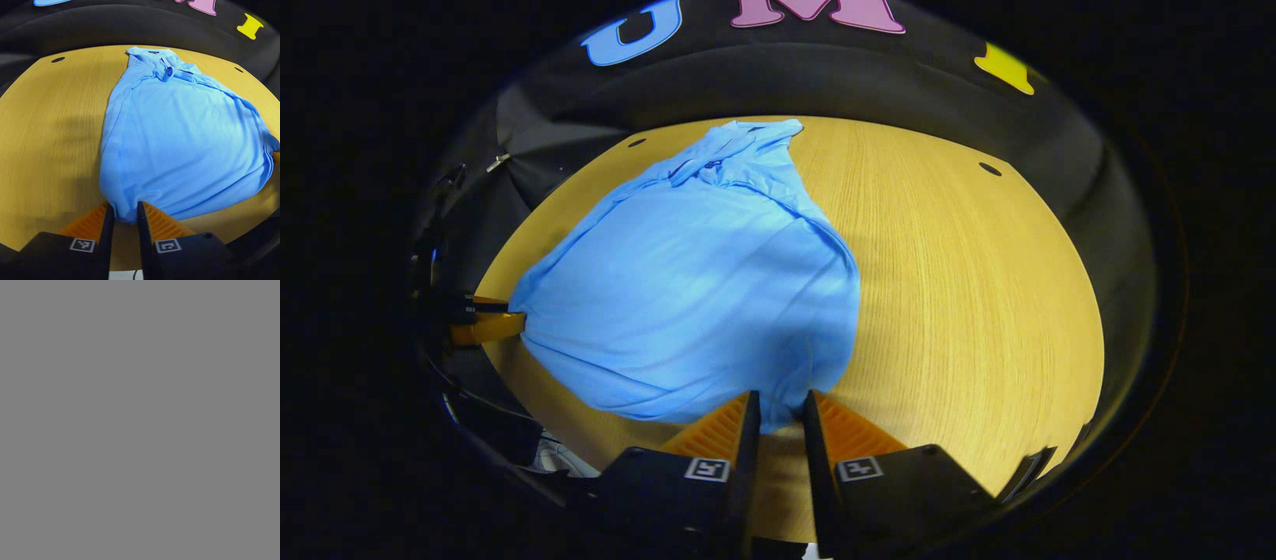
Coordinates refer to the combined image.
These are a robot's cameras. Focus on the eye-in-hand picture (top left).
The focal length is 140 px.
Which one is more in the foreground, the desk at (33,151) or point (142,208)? point (142,208)
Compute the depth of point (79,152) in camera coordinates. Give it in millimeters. 165 millimeters
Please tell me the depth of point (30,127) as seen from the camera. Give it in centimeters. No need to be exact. 18 centimeters
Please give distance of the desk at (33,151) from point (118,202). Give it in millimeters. 148 millimeters
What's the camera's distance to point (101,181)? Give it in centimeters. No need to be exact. 14 centimeters
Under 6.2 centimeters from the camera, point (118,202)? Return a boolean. false
